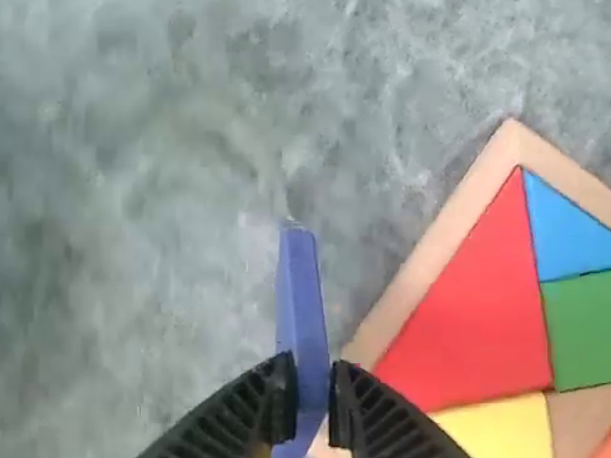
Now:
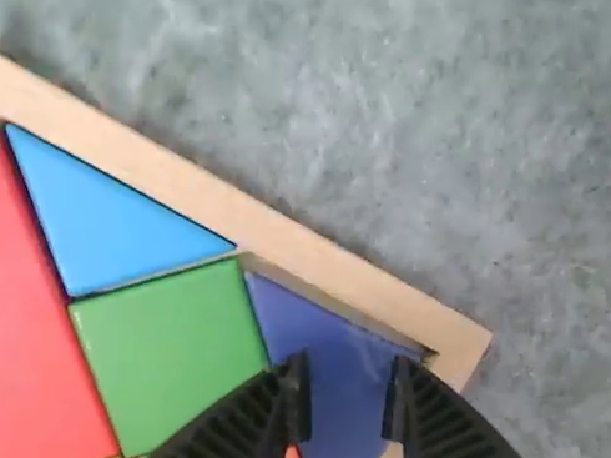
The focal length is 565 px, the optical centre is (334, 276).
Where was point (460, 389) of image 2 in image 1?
out of view
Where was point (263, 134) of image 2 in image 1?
out of view
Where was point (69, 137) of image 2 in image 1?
[556, 178]
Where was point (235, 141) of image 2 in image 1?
out of view
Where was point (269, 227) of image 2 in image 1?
out of view
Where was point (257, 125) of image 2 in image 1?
out of view
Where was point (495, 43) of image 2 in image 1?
out of view
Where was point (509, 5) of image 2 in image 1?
out of view
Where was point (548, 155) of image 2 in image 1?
out of view
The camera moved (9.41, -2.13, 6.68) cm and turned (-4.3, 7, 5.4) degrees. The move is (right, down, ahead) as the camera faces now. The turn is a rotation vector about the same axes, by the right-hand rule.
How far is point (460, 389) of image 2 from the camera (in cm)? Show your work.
In image 1: out of view, so can't triangulate
Estimated depth ≈ 13.7 cm
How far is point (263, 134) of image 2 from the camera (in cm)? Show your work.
In image 1: out of view, so can't triangulate
Estimated depth ≈ 12.4 cm
